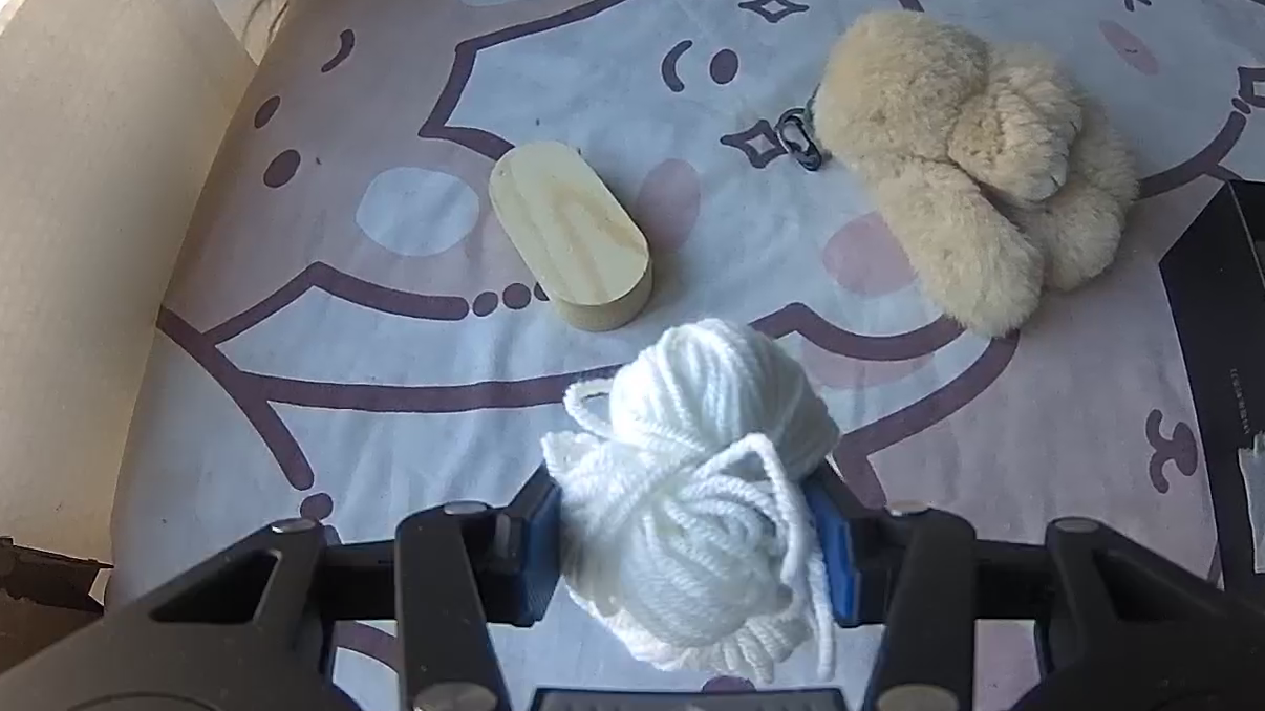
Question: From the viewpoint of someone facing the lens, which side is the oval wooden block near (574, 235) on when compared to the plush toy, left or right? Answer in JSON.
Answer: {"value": "right"}

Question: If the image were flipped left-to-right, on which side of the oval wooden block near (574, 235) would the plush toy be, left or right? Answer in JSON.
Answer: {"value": "left"}

